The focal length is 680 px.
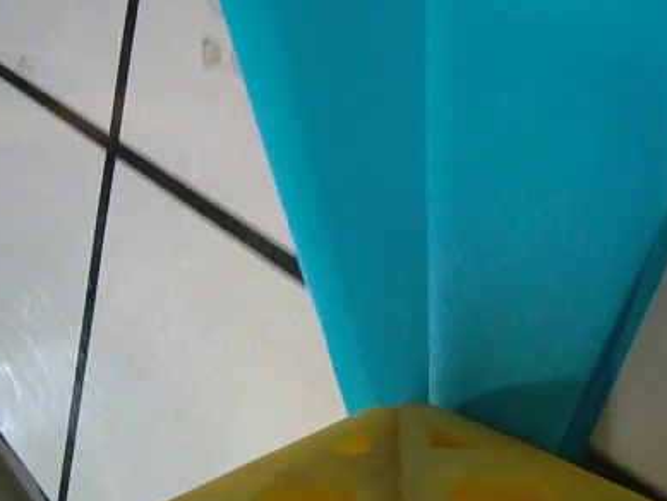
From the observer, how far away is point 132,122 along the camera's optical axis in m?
0.137

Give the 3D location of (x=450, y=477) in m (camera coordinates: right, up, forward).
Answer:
(0.012, -0.024, 0.072)

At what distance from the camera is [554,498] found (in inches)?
2.66

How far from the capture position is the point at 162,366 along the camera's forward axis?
14.1 centimetres

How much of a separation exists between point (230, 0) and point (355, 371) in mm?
61

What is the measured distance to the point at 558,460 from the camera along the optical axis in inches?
2.91

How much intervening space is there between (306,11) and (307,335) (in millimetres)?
50

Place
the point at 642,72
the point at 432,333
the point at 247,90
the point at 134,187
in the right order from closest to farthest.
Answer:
the point at 642,72, the point at 432,333, the point at 247,90, the point at 134,187

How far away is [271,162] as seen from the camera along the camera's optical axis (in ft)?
0.353

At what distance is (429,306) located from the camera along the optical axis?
88 millimetres

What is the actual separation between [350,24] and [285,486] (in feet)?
0.191

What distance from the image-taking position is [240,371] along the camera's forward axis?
0.124 metres

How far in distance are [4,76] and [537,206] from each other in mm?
153

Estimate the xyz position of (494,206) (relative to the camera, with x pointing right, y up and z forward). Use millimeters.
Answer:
(19, 5, 79)

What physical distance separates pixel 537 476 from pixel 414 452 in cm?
1.4

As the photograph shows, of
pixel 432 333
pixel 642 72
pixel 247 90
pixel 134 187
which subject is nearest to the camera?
pixel 642 72

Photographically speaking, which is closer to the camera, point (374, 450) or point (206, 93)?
point (374, 450)

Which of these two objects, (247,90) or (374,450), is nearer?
(374,450)

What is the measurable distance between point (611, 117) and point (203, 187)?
0.077 metres

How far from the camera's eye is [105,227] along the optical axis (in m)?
0.149

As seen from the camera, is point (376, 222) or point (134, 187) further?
point (134, 187)

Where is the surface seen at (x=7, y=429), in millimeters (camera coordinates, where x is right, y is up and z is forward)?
(-90, -50, 199)

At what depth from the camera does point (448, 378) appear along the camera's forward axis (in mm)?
87
